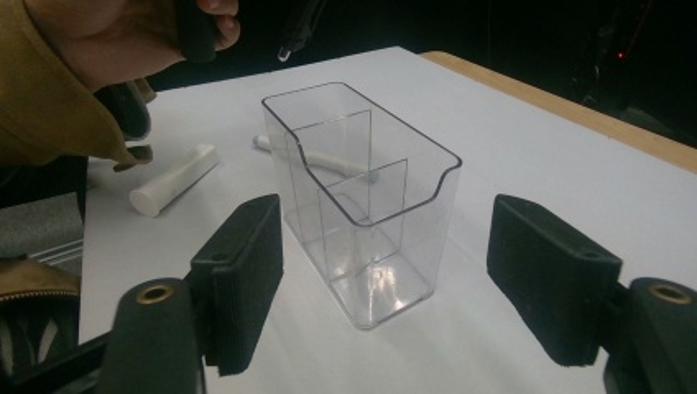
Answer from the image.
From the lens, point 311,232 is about 22.8 cm away.
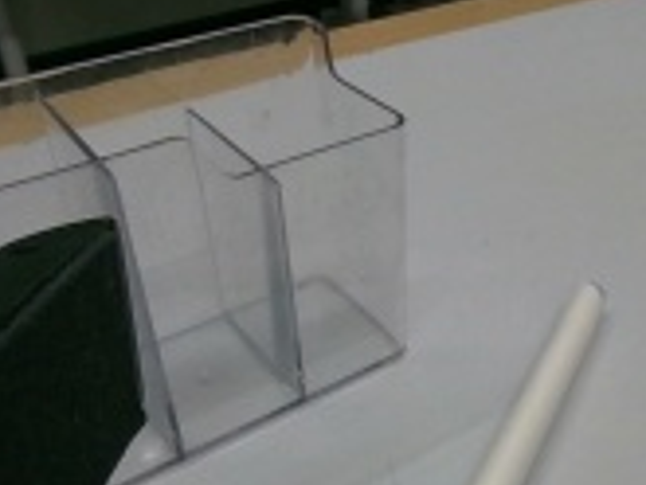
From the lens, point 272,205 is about 23.0 cm away.
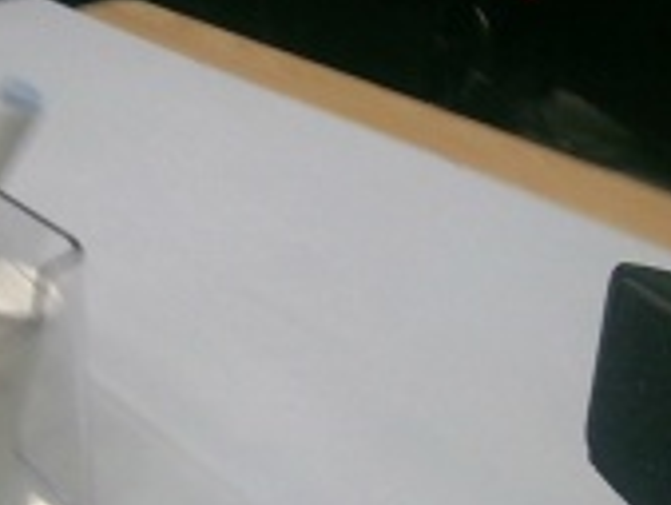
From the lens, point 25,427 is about 20.5 cm away.
